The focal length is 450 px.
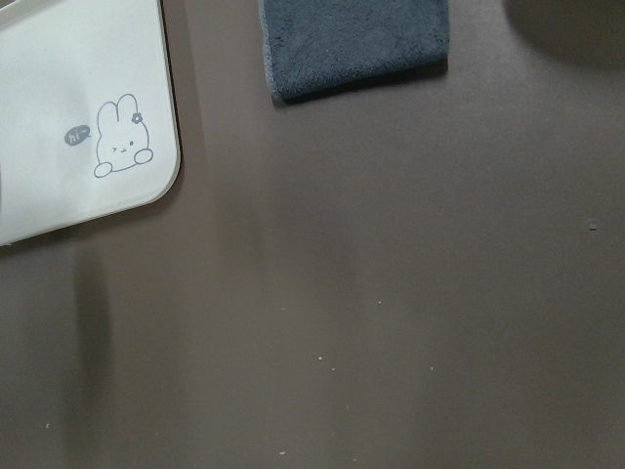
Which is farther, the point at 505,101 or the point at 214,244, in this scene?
the point at 214,244

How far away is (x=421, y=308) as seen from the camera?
285 mm

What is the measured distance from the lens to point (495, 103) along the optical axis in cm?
28.1

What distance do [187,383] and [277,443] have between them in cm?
8.1

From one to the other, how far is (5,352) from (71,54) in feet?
0.892

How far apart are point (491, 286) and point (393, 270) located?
0.197 ft

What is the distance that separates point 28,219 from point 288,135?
254 mm

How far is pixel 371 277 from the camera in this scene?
297 millimetres

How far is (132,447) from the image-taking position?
1.139 feet

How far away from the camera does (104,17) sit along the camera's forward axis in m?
0.393

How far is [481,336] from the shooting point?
272mm

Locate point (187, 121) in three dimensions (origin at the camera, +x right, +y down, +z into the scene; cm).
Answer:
(-9.9, -8.8, 35.6)

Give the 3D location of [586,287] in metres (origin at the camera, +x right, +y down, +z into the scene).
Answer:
(0.155, 0.031, 0.256)

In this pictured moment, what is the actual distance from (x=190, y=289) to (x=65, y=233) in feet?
0.445

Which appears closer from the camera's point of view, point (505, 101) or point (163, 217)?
point (505, 101)

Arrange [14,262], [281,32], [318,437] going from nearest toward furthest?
[318,437]
[281,32]
[14,262]

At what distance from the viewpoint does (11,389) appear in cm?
39.4

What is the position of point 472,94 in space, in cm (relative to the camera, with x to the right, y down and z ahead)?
(10.0, -8.8, 28.6)

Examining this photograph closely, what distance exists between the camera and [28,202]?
40.3 cm

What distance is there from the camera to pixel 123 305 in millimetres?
362

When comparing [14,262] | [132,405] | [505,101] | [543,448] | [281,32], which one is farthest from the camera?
[14,262]

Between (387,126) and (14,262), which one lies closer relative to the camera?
(387,126)

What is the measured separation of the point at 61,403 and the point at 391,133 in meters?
0.342
